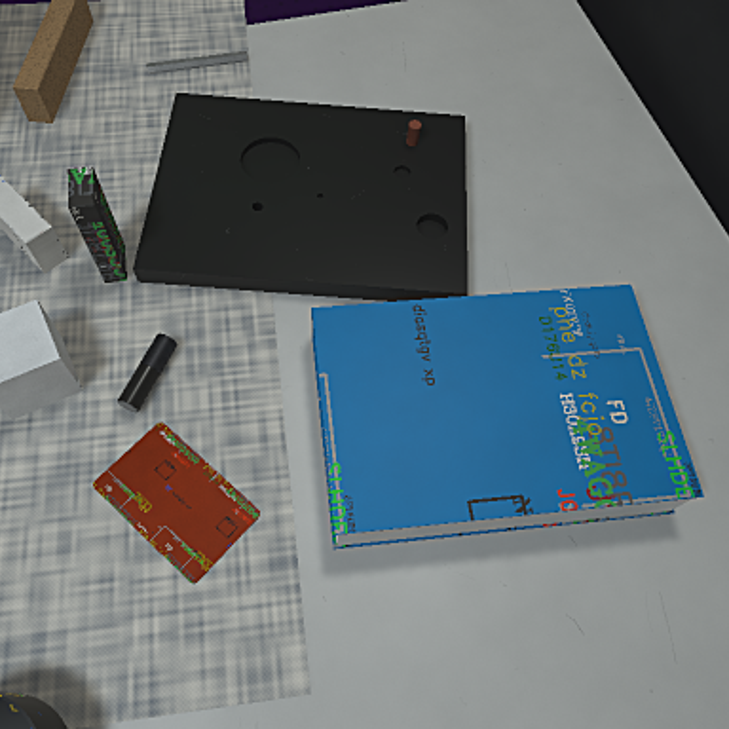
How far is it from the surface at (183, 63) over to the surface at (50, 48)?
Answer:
3.8 in
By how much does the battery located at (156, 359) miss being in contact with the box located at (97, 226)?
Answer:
2.1 in
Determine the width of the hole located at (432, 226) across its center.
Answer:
0.9 in
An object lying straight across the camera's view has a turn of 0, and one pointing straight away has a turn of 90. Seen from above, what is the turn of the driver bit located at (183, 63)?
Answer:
14°
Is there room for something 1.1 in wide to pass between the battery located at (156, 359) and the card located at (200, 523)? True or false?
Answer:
False
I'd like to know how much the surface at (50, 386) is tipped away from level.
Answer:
90°
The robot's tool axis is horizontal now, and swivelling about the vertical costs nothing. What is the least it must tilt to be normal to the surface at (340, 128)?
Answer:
90°
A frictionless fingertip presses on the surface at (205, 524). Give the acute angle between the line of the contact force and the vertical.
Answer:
0°
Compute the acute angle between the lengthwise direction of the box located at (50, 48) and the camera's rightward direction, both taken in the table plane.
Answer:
85°
